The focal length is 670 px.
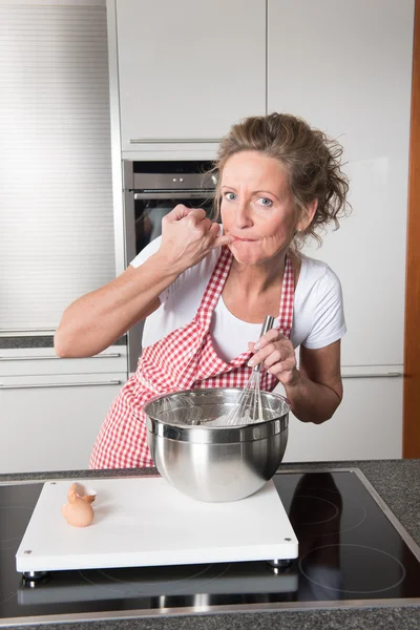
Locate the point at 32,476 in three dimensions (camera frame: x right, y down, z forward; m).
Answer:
(-0.31, 0.28, 1.17)

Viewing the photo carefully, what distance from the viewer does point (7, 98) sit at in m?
2.43

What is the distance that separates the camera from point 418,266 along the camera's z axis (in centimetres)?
248

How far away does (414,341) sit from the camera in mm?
2504

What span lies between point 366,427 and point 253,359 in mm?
1602

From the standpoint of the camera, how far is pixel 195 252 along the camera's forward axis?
1231 mm

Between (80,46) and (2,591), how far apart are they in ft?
6.89

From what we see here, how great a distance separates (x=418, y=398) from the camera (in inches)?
97.9

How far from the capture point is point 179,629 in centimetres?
72

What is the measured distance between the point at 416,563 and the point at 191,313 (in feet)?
2.26

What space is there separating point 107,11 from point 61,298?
103 cm

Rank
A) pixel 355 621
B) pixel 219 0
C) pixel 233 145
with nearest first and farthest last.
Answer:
pixel 355 621 → pixel 233 145 → pixel 219 0

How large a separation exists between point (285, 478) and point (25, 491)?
1.41 feet

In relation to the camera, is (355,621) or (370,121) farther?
(370,121)

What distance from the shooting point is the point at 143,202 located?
96.1 inches

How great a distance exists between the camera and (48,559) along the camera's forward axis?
2.67ft

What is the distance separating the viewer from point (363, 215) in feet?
8.16

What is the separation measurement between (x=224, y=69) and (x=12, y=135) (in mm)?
802

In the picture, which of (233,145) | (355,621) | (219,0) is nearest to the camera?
(355,621)

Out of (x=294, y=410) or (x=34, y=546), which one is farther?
(x=294, y=410)

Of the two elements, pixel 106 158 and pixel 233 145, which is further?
pixel 106 158

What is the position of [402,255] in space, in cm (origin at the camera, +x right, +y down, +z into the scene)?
(72, -22, 251)

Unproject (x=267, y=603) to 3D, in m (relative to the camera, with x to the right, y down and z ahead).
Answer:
(0.06, 0.33, 0.77)
